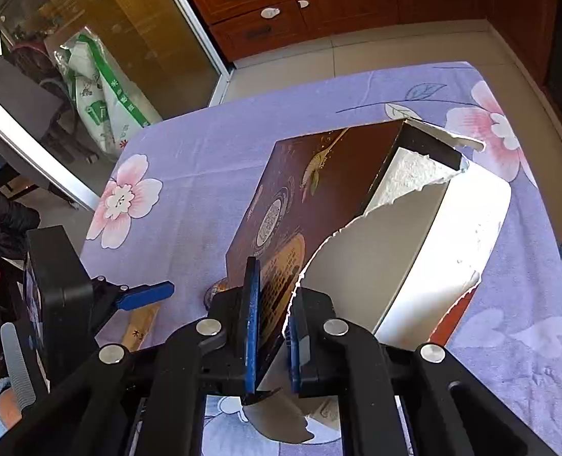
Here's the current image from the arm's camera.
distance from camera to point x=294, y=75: 122.6 centimetres
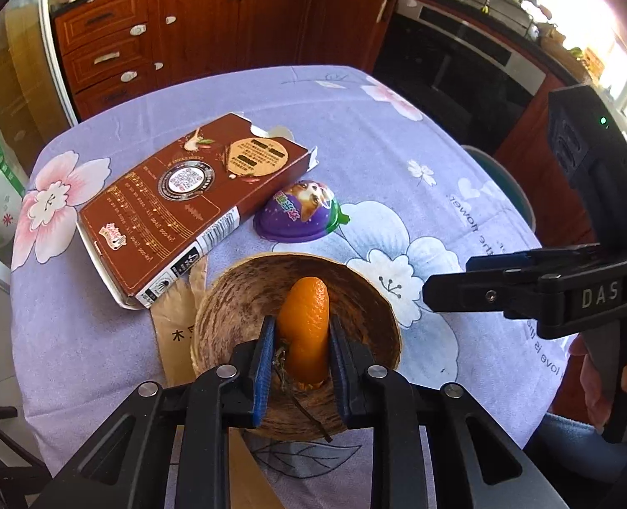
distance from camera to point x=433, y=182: 26.2 centimetres
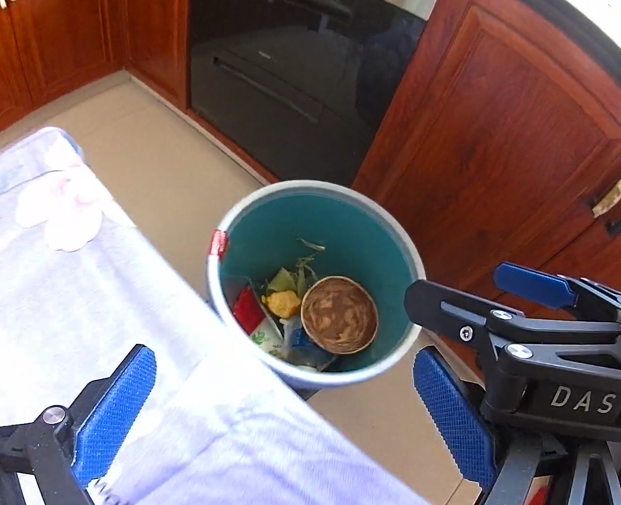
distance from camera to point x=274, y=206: 38.1 centimetres
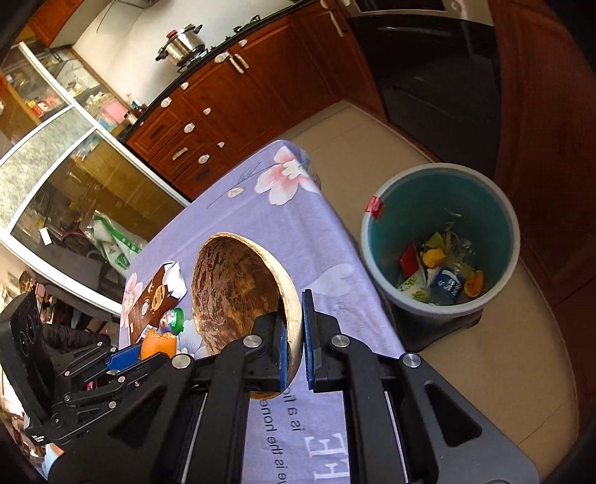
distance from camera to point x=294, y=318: 9.8 centimetres
